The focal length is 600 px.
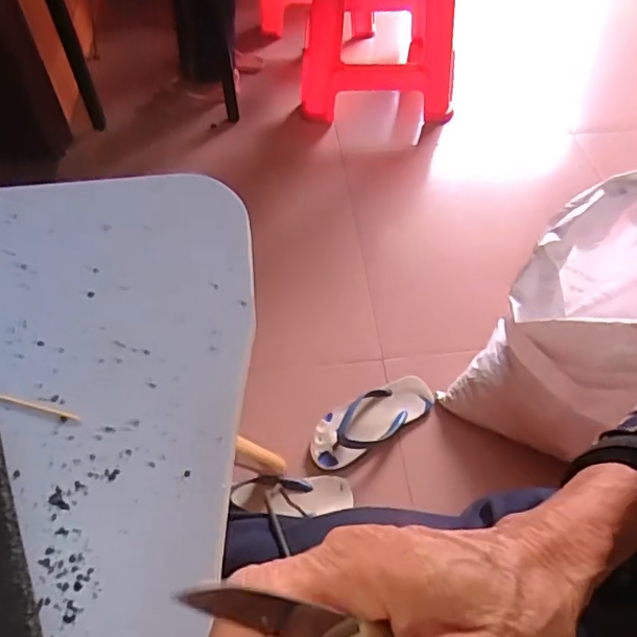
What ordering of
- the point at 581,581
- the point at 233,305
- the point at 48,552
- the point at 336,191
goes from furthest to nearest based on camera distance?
the point at 336,191
the point at 233,305
the point at 48,552
the point at 581,581

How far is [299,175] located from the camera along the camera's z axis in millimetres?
1614

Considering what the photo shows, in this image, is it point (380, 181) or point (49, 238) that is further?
point (380, 181)

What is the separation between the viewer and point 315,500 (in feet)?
3.233

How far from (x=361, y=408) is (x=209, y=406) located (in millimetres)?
794

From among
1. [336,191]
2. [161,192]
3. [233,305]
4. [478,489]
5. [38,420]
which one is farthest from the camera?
[336,191]

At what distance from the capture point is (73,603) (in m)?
0.257

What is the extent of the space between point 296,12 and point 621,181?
1.677m

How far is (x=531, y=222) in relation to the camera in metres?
2.005

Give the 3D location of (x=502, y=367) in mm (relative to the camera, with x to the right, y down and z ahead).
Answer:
(315, 81, 1030)

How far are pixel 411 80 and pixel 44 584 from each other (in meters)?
1.640

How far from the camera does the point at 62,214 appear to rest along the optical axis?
1.206 feet

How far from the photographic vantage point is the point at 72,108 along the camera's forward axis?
150.0 cm

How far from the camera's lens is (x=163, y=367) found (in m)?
0.314

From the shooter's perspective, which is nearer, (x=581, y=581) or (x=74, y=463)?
(x=581, y=581)

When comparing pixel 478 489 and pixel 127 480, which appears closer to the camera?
pixel 127 480

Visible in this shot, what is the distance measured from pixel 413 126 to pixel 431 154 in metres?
0.098

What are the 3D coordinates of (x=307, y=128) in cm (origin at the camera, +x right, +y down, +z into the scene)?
(-3.3, -55.7, 171.2)

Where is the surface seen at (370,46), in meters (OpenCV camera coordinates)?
(0.197, -1.042, 2.211)

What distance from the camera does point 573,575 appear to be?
220mm

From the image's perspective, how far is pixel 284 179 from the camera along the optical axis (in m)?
1.603

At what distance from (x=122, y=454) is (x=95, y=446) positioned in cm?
1.4

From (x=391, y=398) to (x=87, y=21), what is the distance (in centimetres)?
150.2
